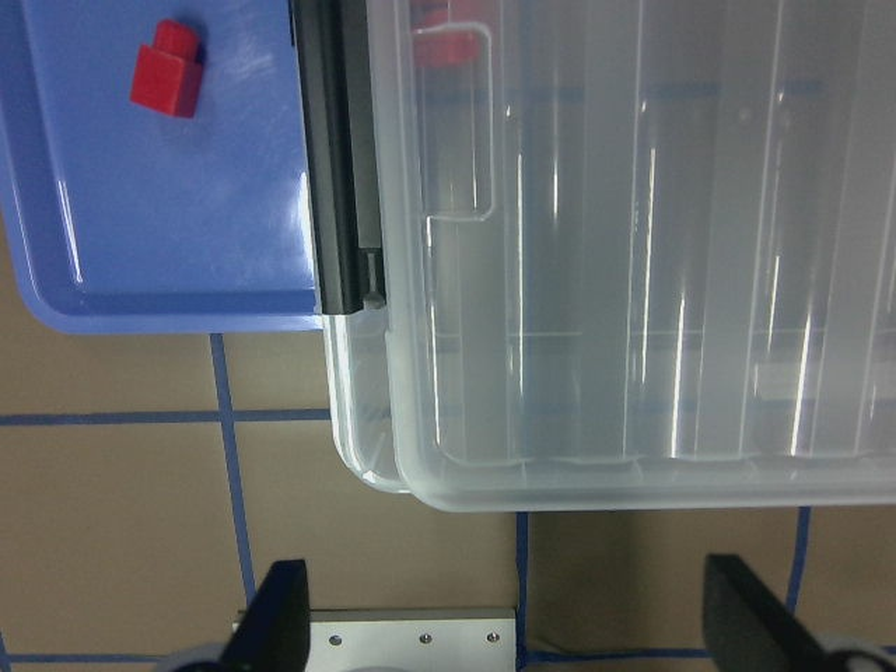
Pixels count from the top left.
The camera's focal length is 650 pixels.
To reach the lid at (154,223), what x, y, z offset in cm should be added to the fingertip position? Axes are the camera's: x right, y down, z forward.

[-23.2, -14.3, 32.0]

